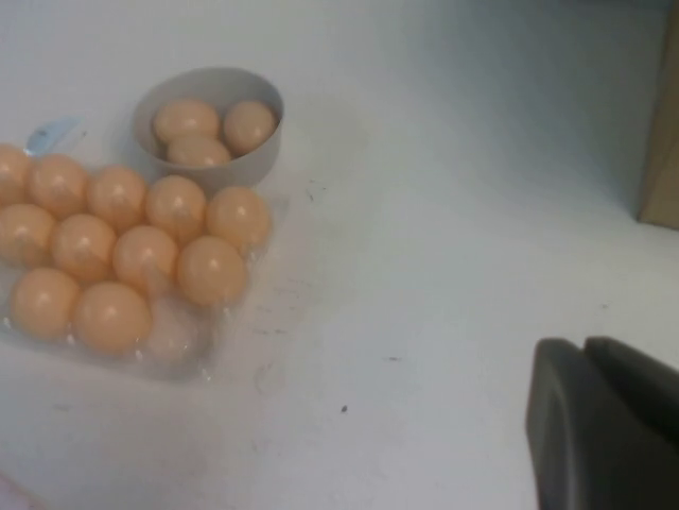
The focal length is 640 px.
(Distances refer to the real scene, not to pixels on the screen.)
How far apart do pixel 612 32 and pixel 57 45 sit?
0.564 metres

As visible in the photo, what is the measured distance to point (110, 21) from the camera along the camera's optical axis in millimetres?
719

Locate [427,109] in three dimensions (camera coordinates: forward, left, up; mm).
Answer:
(565, -84, 134)

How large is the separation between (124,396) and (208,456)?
0.240 ft

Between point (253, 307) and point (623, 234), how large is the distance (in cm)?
26.6

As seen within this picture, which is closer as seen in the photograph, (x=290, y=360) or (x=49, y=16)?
(x=290, y=360)

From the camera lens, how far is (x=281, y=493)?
0.368 m

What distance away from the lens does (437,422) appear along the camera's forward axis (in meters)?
0.385

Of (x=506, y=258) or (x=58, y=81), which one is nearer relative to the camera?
(x=506, y=258)

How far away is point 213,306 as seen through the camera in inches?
16.91

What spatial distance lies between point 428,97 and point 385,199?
5.16 inches

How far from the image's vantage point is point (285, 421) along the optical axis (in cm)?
39.4

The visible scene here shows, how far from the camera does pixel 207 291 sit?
0.420 m

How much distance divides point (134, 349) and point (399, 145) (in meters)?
0.269

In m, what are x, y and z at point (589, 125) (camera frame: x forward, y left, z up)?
(0.526, -0.210, 0.111)

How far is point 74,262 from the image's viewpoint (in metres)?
0.443

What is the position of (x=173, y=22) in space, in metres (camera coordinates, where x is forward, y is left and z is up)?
(0.704, 0.171, 0.261)

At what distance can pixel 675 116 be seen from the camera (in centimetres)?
42.2

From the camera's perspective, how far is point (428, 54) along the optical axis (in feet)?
2.026

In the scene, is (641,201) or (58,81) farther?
(58,81)

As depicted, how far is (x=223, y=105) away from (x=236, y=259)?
0.170 metres
